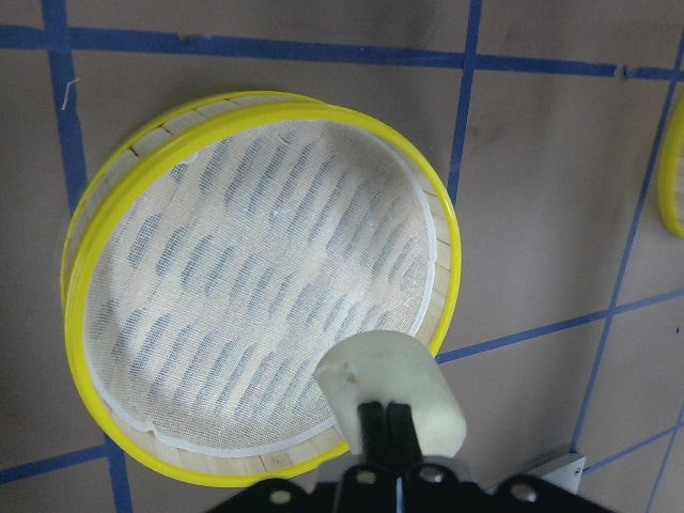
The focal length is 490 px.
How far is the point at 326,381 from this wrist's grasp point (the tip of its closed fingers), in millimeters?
29

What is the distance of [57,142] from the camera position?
24.1 cm

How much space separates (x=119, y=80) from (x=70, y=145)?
0.133 feet

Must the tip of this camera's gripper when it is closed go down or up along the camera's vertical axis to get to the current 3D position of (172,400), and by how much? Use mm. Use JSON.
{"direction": "down", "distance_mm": 26}

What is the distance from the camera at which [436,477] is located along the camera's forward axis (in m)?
0.11

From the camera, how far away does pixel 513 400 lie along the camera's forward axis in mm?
499

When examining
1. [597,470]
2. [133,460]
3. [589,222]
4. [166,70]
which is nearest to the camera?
[166,70]

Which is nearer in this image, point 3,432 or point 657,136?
point 3,432

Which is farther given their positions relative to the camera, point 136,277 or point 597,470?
point 597,470

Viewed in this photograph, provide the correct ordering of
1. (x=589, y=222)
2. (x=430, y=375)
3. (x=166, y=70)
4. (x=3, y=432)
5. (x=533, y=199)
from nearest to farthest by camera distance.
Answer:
1. (x=430, y=375)
2. (x=166, y=70)
3. (x=3, y=432)
4. (x=533, y=199)
5. (x=589, y=222)

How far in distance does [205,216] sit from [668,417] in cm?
72.8

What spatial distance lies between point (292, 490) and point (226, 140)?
189 millimetres

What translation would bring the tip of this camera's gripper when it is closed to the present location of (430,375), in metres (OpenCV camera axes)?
(0.017, -0.016, 0.013)

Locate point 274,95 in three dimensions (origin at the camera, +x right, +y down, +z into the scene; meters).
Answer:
(-0.039, -0.087, 0.269)

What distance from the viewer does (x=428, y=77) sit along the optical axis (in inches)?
12.75

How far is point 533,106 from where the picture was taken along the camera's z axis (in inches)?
14.75

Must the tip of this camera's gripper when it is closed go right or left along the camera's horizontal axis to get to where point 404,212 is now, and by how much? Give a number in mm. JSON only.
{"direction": "right", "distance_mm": 25}

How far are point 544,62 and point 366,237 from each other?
195 millimetres

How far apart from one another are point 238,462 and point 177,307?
104 mm

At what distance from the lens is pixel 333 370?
0.577ft

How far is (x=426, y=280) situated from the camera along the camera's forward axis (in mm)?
328

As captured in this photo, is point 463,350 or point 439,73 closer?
point 439,73

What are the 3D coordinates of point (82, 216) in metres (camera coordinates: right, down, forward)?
(-0.124, -0.018, 0.233)

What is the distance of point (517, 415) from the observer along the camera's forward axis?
0.51 metres

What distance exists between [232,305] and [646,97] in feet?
1.30

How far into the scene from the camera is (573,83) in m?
0.39

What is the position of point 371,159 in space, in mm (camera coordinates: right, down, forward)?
(15, -56, 291)
